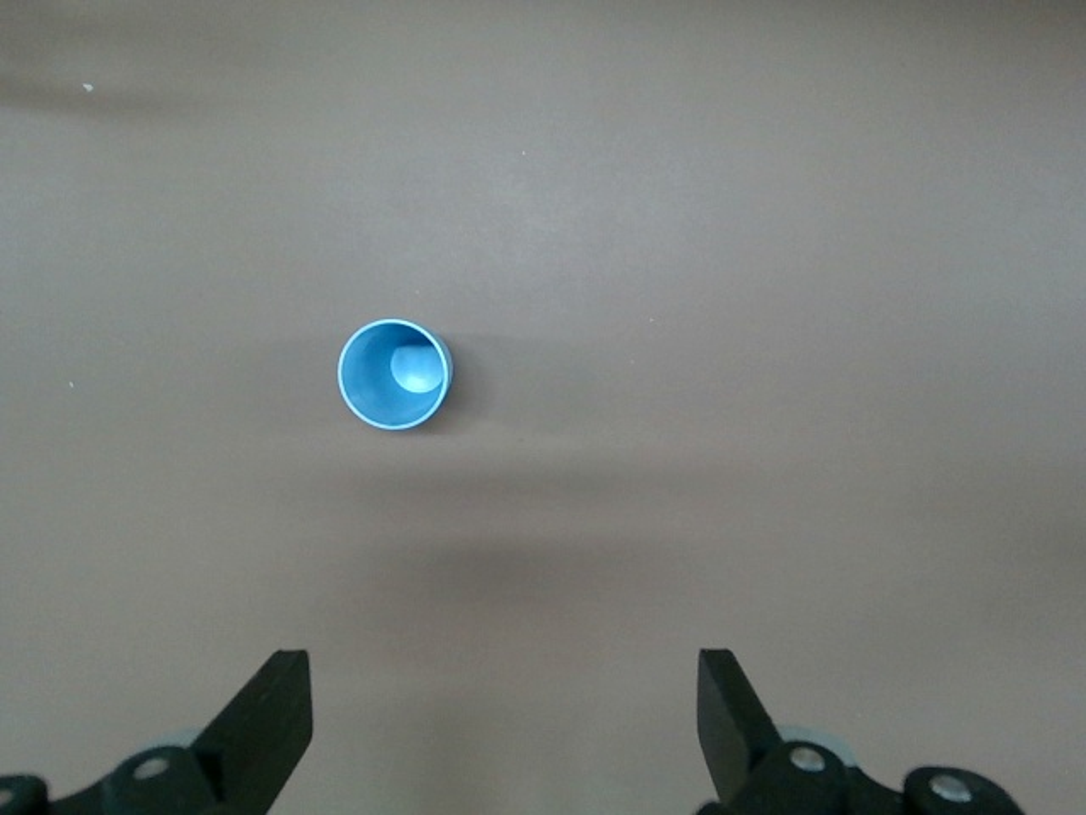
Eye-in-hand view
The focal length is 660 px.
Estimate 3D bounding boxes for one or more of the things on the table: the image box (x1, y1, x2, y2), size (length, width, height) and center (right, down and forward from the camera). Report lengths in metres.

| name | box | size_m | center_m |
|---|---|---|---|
| blue plastic cup | [338, 319, 453, 430] | [0.083, 0.082, 0.051] | [-0.120, -0.030, 0.547] |

